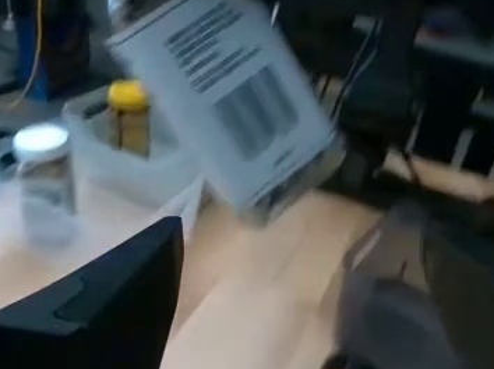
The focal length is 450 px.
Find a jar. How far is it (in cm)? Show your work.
Position in the image: (129, 100)
Opposite edges: (110, 120), (148, 118)
Apparent size = √((148 - 110)² + (120 - 118)²) = 38 px
Physical size ≈ 4.5 cm
Depth = focal length · physical size / apparent size = 450 · 4.5 / 38 = 53.3 cm
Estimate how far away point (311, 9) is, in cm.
13.4
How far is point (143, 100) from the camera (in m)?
0.525
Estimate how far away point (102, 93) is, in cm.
59.9
